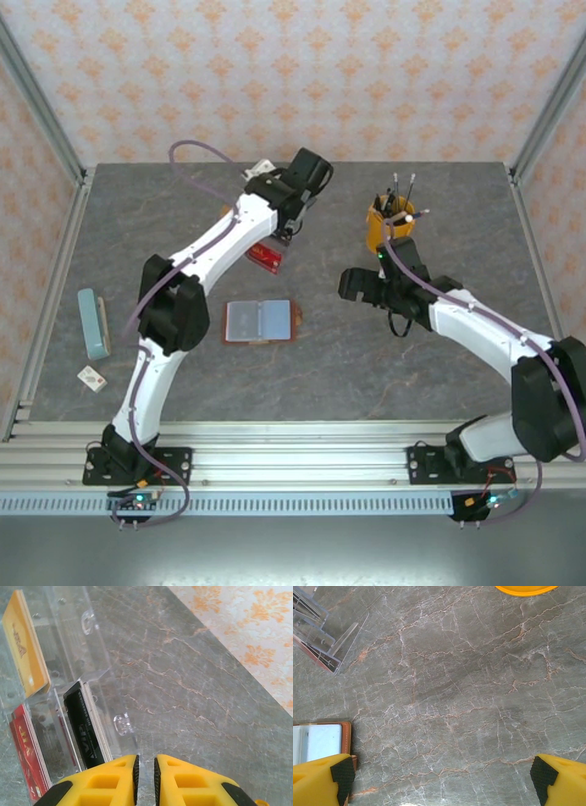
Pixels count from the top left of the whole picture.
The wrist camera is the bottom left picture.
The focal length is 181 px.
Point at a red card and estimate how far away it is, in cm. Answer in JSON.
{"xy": [25, 755], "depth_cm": 17.8}
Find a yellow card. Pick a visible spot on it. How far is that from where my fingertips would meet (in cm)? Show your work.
Where the fingertips would meet: at (146, 763), depth ~ 9.4 cm
Yellow card: at (25, 645), depth ~ 16.1 cm
Ahead = object depth - fingertip depth = 16.1 - 9.4 = 6.7 cm
Right of the fingertips ~ -10.9 cm
Down from the fingertips ~ -8.0 cm
Total distance = sqrt(ahead**2 + right**2 + down**2) = sqrt(6.7**2 + (-10.9)**2 + (-8.0)**2) = 15.1 cm
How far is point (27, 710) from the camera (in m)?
0.16
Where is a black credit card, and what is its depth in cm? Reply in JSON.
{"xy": [84, 728], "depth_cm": 14.7}
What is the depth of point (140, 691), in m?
0.26
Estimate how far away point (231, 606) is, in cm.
28.4
